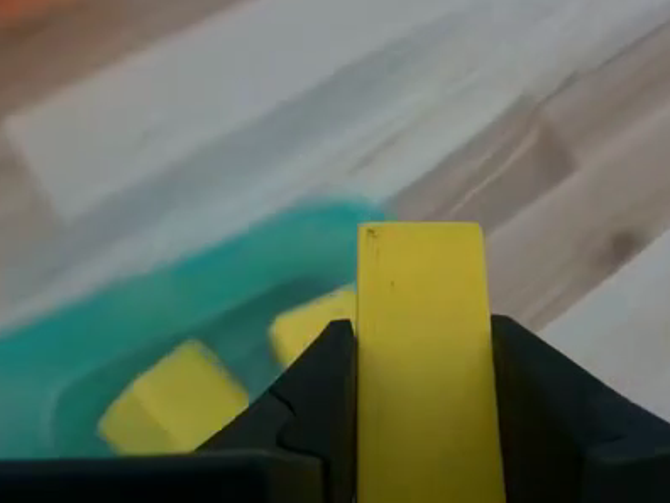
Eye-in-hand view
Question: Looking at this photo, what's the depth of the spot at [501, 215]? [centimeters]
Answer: 22.3 cm.

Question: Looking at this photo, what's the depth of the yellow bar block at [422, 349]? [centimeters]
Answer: 9.5 cm.

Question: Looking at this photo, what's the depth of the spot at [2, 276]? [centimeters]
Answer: 19.1 cm.

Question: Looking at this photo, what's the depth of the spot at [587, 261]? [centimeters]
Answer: 22.5 cm.

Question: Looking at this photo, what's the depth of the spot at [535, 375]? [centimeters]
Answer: 7.9 cm.

